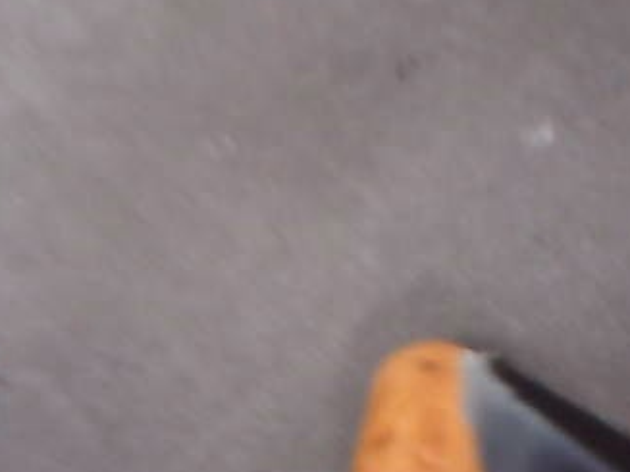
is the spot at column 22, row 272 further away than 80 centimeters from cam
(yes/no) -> no
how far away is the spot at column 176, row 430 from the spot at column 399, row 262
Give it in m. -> Somewhere around 0.121 meters.
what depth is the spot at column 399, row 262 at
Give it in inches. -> The camera is 15.3 inches from the spot at column 399, row 262.
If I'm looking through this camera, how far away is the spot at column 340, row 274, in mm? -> Around 387 millimeters.
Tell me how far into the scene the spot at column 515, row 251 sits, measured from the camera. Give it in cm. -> That's 38.7 centimeters.
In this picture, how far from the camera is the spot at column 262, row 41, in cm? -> I'd say 46.0 centimeters.
